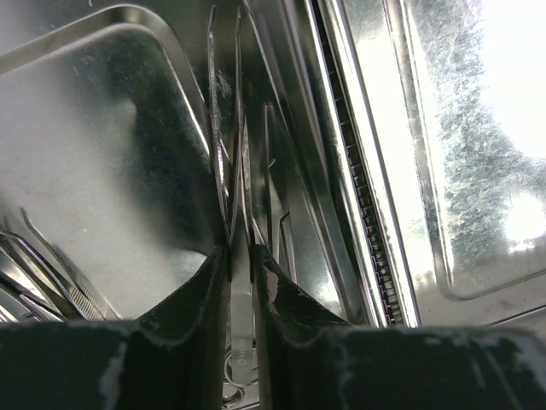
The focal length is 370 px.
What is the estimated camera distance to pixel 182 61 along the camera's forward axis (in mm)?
117

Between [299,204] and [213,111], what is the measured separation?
4.9 centimetres

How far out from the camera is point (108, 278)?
15.2cm

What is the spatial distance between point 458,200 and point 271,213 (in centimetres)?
7.9

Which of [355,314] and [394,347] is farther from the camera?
[355,314]

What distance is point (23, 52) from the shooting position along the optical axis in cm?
10.7

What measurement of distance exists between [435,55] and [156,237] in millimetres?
121

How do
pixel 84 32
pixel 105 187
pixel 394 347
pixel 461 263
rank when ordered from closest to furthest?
pixel 394 347 → pixel 84 32 → pixel 105 187 → pixel 461 263

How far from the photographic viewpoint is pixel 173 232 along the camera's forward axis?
0.482 feet

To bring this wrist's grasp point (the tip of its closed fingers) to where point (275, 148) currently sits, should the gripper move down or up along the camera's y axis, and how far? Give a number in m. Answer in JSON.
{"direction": "up", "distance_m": 0.039}

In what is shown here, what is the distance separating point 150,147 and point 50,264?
67mm

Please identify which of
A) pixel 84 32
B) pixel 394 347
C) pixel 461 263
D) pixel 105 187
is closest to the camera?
pixel 394 347

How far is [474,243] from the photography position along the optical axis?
0.564 feet

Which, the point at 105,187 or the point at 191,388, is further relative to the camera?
the point at 105,187

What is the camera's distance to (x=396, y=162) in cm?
14.5

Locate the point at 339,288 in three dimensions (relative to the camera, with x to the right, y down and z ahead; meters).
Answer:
(0.030, 0.038, 0.172)

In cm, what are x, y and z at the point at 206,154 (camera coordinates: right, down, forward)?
(-2.5, -1.8, 13.3)

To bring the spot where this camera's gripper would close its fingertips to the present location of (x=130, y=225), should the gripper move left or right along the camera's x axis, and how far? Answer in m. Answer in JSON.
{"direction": "left", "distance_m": 0.043}

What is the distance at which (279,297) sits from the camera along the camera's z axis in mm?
90

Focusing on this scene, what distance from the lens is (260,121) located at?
127 millimetres

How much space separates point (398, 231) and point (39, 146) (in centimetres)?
14.3

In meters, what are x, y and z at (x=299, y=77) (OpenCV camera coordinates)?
(0.008, -0.041, 0.120)

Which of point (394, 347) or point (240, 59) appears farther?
point (240, 59)

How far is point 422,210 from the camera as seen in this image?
6.22 inches

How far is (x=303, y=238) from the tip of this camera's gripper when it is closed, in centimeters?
2.7

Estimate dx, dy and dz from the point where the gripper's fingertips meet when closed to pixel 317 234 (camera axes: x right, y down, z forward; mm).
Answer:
(32, -7, 7)

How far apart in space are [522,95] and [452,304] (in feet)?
0.33
